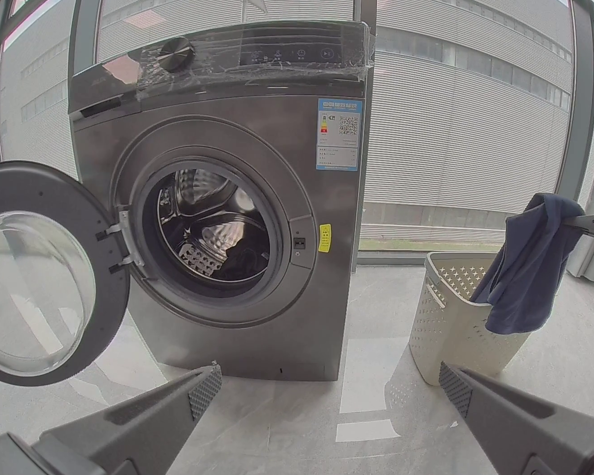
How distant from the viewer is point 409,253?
4.043 feet

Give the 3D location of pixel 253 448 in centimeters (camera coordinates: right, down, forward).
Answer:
(-12.3, 51.6, 44.6)

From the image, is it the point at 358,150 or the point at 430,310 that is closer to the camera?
the point at 358,150

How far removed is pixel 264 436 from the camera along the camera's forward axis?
47.6cm

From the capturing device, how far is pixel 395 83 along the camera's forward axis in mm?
918

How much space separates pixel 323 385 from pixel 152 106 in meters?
0.785

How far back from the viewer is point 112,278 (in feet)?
1.410

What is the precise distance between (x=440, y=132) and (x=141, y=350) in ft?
5.282

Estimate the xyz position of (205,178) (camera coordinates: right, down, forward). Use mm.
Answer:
(-262, -169, 640)

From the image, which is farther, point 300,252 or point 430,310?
point 430,310

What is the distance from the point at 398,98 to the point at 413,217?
62.1 cm

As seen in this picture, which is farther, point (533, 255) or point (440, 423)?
point (440, 423)

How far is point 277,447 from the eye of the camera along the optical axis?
44.9cm

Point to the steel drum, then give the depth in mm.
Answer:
(208, 233), 708 mm

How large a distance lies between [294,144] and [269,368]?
0.569m

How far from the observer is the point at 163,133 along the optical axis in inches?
14.48

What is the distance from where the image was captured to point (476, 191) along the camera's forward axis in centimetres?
108.9

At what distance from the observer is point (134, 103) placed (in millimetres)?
339
